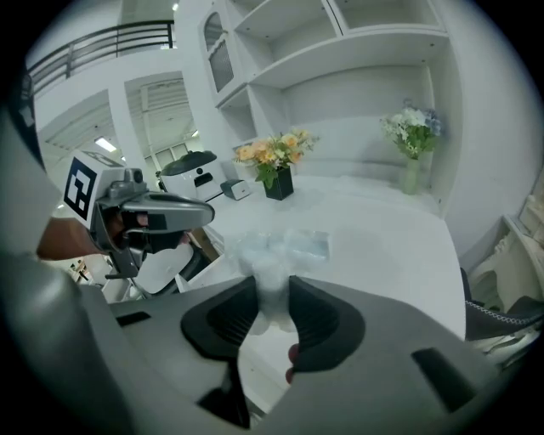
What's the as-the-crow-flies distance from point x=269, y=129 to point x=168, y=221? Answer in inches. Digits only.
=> 24.1
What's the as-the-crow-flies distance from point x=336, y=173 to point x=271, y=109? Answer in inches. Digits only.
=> 18.3
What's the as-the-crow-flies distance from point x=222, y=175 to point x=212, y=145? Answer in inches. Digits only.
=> 23.3
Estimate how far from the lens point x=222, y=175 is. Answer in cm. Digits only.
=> 111.4
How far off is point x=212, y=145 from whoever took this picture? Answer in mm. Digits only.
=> 1359
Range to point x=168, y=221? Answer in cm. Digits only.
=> 11.5
